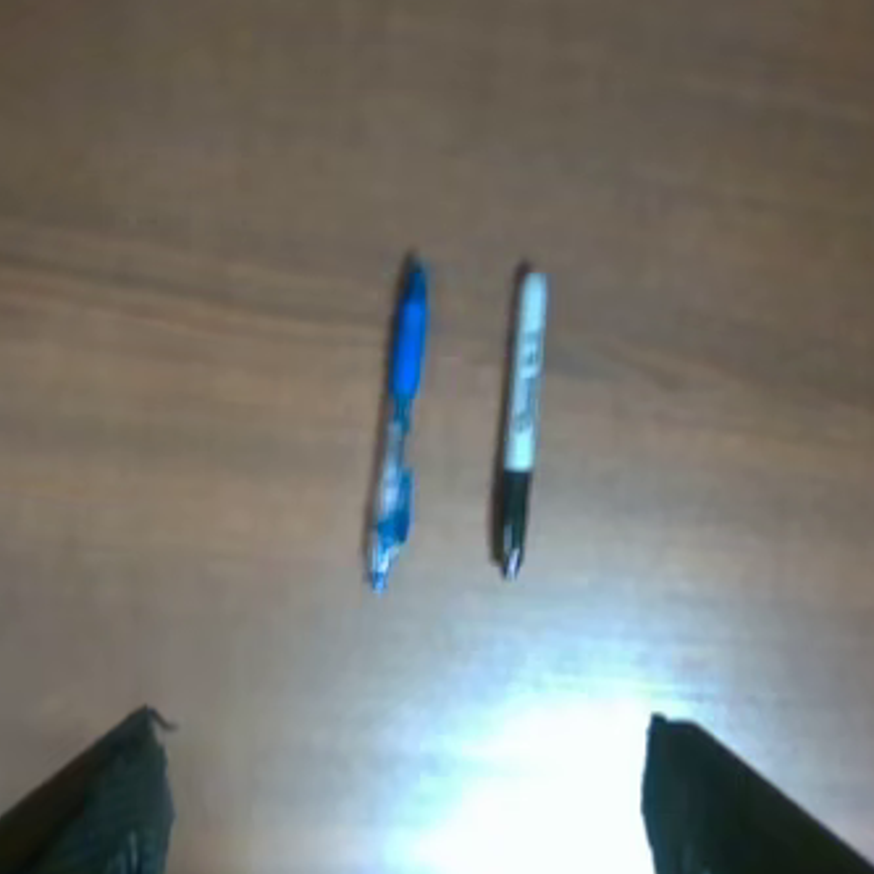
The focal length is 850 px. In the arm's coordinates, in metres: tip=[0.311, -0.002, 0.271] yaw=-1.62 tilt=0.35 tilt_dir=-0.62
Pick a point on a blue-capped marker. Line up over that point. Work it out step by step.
Blue-capped marker: pixel (395, 494)
Going straight down, the gripper lands at: (289, 439)
Error right in the picture: about 0.046 m
Error up in the picture: about -0.025 m
Picture right, in the arm's axes = (cos(yaw), sin(yaw)) = (cos(-1.62), sin(-1.62)) = (-0.049, -0.999)
Picture up, in the arm's axes = (-sin(yaw), cos(yaw)) = (0.999, -0.049)
Move = error right * picture right + error up * picture up = 0.046 * (-0.049, -0.999) + (-0.025) * (0.999, -0.049) = (-0.027, -0.045) m
Goal = tip + move = (0.311, -0.002) + (-0.027, -0.045) = (0.284, -0.047) m
Length of the move = sqrt((-0.027)^2 + (-0.045)^2) = 0.052 m
Lined up to begin with (within 0.02 m)? 0.052 >= 0.02, so no
